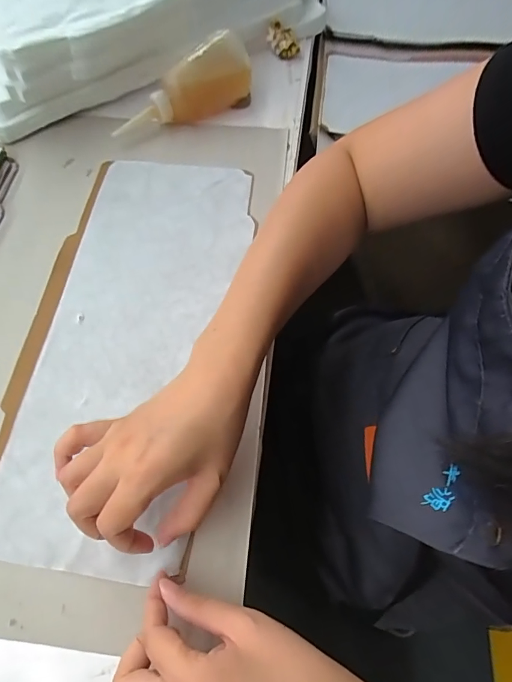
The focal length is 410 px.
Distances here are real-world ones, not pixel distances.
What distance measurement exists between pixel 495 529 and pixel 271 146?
17.84 inches

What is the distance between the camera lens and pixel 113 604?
25.1 centimetres

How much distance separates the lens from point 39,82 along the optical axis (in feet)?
1.516

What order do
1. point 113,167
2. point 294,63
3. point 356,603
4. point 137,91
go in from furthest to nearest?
1. point 294,63
2. point 137,91
3. point 113,167
4. point 356,603

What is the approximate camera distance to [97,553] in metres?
0.268

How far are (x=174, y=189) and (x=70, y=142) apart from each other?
0.147 meters

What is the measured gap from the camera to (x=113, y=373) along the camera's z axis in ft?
1.145

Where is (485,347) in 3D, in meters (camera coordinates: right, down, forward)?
(0.136, 0.008, 0.257)

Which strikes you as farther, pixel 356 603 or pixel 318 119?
pixel 318 119

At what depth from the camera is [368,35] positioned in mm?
686

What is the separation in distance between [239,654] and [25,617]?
16.1 centimetres

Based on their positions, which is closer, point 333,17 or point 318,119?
point 318,119

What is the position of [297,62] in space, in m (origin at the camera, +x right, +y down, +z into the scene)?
(0.050, -0.362, 0.619)

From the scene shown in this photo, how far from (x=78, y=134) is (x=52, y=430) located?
36.9 cm

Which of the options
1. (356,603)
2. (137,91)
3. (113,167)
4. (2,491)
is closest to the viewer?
(2,491)

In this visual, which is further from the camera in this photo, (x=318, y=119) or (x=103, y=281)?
(x=318, y=119)

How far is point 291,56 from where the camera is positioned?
61.8cm

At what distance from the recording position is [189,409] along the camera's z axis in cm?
24.6

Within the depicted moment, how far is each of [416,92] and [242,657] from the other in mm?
719

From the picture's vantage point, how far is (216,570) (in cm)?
26.6

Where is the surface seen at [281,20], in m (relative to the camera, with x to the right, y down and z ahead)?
(0.027, -0.404, 0.608)

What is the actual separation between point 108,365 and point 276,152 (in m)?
0.320

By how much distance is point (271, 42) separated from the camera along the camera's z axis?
0.613m
